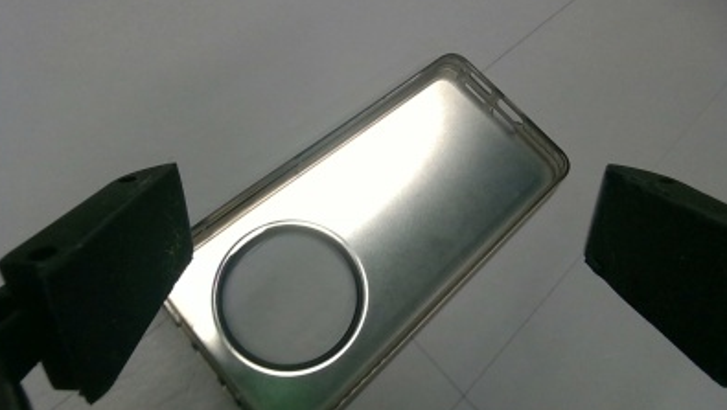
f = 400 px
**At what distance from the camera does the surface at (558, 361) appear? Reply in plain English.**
The depth is 16 cm.

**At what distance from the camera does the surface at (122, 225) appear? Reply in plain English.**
The depth is 7 cm.

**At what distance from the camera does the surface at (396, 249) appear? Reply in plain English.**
The depth is 16 cm.

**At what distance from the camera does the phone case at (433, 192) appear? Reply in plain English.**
The depth is 17 cm.

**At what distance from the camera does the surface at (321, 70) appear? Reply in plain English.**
The depth is 19 cm.

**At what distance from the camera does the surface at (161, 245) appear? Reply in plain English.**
The depth is 8 cm.

